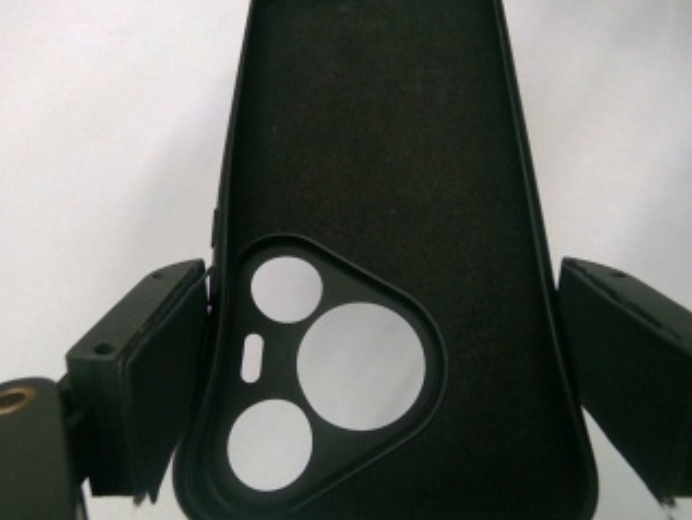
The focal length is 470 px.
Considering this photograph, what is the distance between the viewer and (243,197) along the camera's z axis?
10.5 centimetres

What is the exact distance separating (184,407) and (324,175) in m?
0.057

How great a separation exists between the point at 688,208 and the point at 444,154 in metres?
0.187

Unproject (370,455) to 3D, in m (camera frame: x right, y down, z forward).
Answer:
(0.004, 0.034, 0.083)

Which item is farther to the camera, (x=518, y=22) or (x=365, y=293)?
(x=518, y=22)

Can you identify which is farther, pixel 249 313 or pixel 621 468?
pixel 621 468

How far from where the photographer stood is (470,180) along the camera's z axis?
102 millimetres

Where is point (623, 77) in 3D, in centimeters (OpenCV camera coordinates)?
(14.7, -9.7, 25.5)

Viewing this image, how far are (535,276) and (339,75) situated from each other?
75 millimetres

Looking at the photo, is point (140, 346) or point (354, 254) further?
point (354, 254)

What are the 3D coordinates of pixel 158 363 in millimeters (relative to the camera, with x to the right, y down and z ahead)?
(-29, 16, 71)

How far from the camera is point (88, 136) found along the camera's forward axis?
27.4cm

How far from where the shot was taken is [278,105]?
0.124m

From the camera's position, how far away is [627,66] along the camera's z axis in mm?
257

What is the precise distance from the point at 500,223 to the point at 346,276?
0.110 feet

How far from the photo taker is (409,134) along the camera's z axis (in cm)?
11.2

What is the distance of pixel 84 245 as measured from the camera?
0.251 meters

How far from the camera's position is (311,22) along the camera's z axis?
0.145 m

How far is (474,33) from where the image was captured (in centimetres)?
12.7

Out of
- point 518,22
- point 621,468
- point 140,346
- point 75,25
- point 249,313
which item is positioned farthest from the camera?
point 75,25

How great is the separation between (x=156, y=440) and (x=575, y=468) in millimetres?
69

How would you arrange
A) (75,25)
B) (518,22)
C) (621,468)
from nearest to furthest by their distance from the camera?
(621,468)
(518,22)
(75,25)

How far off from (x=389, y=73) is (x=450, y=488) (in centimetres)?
10.0
